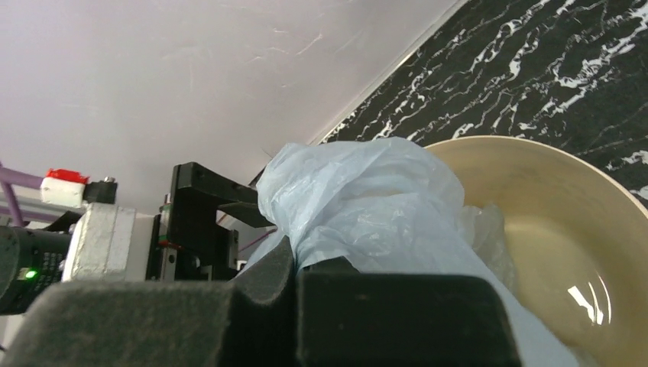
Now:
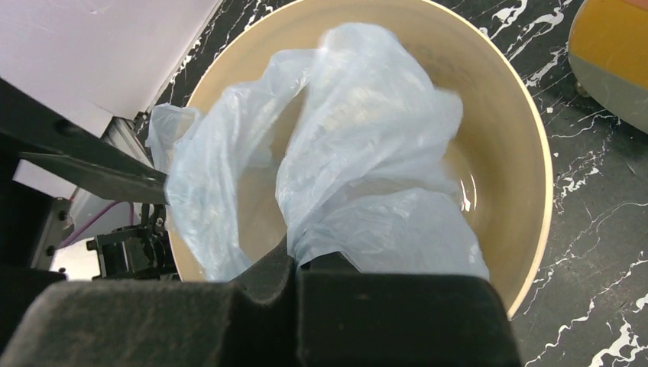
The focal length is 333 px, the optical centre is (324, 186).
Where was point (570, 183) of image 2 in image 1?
out of view
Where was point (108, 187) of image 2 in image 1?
moved
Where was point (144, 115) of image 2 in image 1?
hidden
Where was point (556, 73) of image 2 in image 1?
out of view
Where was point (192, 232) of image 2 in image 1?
hidden
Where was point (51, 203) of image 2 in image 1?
moved
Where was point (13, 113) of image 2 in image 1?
moved
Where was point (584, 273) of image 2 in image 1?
out of view
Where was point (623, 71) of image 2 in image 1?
out of view
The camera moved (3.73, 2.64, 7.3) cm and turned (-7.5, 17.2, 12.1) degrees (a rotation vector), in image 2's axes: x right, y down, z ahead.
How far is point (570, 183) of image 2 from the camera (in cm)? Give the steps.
Match in image 1: out of view, so can't triangulate
Estimated depth ≈ 34.1 cm
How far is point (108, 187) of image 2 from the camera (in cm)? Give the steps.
Match in image 1: it moved, so can't triangulate
Estimated depth ≈ 17.0 cm
